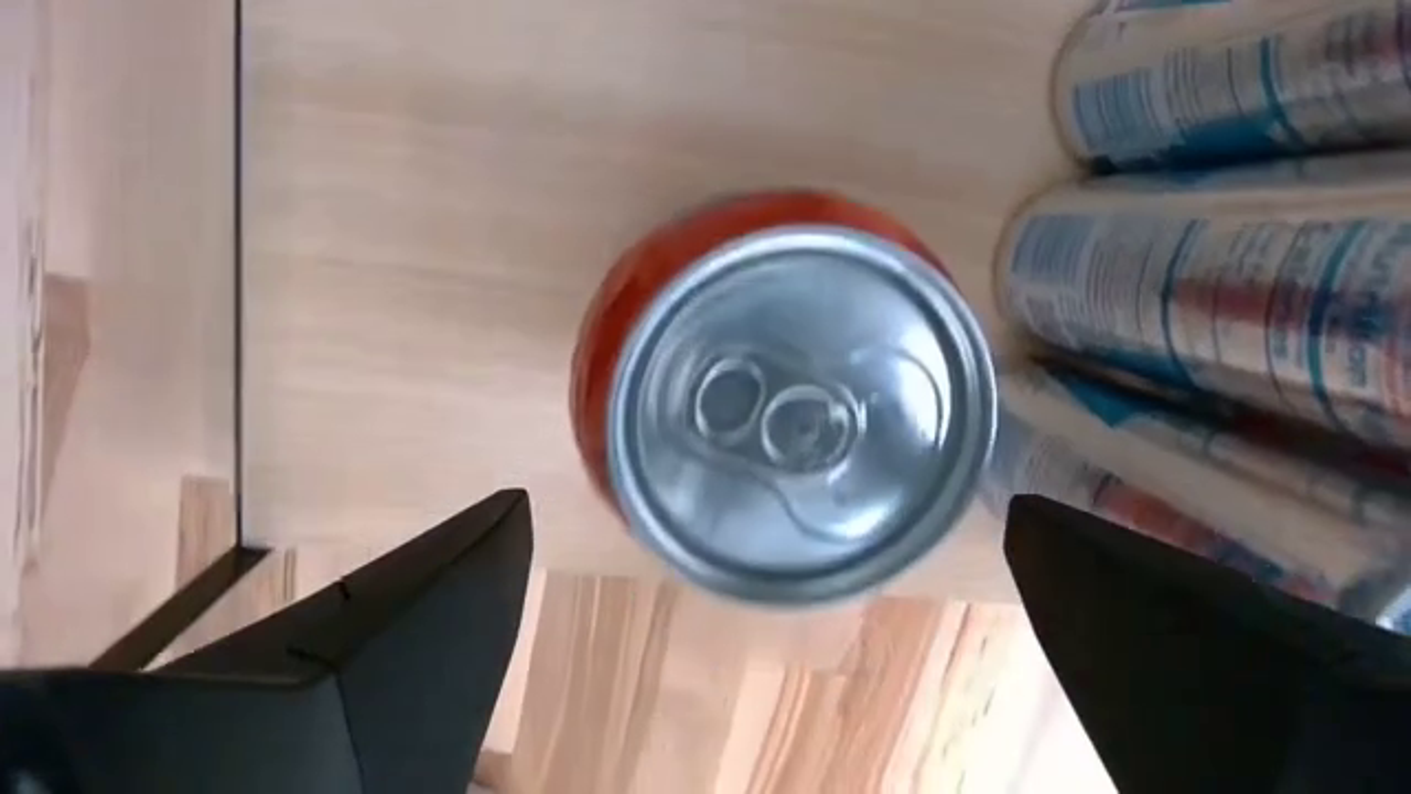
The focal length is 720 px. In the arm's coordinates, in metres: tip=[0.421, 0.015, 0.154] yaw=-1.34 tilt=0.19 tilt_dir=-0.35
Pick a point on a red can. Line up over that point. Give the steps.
Red can: at (788, 398)
Where the gripper would land: (768, 482)
Offset right in the picture: about 0.003 m
Offset up in the picture: about 0.015 m
Picture right, in the arm's axes = (cos(yaw), sin(yaw)) = (cos(-1.34), sin(-1.34)) = (0.229, -0.973)
Picture up, in the arm's axes = (-sin(yaw), cos(yaw)) = (0.973, 0.229)
Move = offset right * picture right + offset up * picture up = 0.003 * (0.229, -0.973) + 0.015 * (0.973, 0.229) = (0.015, 0.001) m
Target = tip + move = (0.421, 0.015) + (0.015, 0.001) = (0.436, 0.016) m
Distance to move = sqrt(0.015^2 + 0.001^2) = 0.015 m
Lined up before the move (within 0.02 m)? 0.015 < 0.02, so yes
